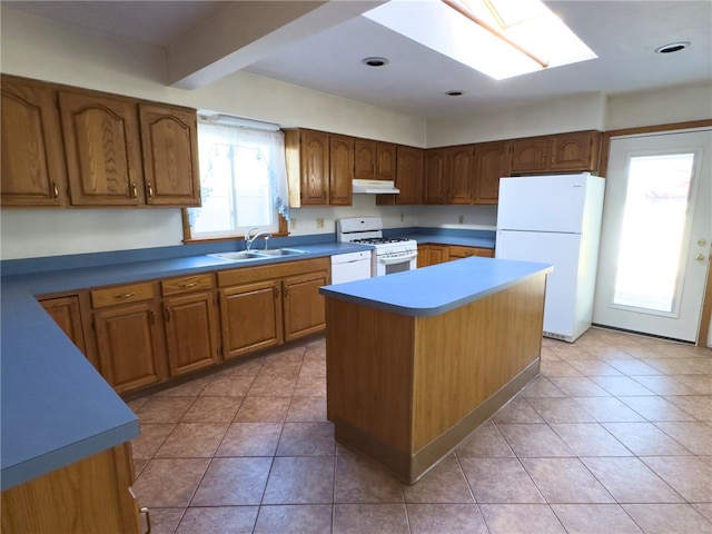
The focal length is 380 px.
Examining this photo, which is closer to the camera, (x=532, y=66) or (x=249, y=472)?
(x=249, y=472)

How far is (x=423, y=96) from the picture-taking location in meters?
3.87

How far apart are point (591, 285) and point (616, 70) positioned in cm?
205

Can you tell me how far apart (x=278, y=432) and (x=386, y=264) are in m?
2.28

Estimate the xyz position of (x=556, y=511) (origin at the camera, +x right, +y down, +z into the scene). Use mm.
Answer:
(908, 1104, 1710)

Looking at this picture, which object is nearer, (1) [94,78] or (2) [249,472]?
(2) [249,472]

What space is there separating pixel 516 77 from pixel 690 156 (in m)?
1.82

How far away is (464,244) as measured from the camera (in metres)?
4.54

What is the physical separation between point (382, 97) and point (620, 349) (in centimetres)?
339

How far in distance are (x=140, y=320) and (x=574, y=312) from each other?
146 inches

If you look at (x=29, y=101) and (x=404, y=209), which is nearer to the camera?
(x=29, y=101)

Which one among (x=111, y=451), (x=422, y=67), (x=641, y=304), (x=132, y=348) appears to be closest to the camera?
(x=111, y=451)

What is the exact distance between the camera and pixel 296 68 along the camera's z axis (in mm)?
3088

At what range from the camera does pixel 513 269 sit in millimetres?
2607

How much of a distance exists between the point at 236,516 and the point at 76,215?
2276mm

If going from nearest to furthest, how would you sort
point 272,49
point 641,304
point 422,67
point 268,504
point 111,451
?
point 111,451, point 268,504, point 272,49, point 422,67, point 641,304

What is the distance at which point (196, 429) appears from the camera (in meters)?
2.33

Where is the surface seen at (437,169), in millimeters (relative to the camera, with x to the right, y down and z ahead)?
(1083, -1289, 5008)

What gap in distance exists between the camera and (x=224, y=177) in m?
3.48

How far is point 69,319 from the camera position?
226cm

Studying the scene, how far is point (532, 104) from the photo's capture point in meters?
4.08

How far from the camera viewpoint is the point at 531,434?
7.48ft

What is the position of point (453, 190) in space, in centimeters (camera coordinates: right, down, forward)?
(125, -98, 487)
